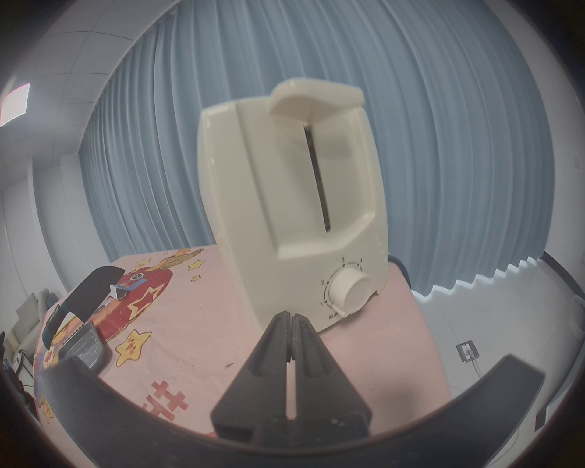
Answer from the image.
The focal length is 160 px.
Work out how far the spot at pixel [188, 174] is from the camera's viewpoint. roughly 874 millimetres
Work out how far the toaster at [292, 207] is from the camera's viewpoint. roughly 83 millimetres
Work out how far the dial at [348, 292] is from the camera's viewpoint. roughly 90 millimetres
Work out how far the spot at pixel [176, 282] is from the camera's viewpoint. roughly 245 millimetres
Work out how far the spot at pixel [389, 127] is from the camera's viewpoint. roughly 583 millimetres
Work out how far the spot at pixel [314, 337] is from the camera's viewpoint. roughly 65 millimetres
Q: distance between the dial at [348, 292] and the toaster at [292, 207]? roughly 61 millimetres
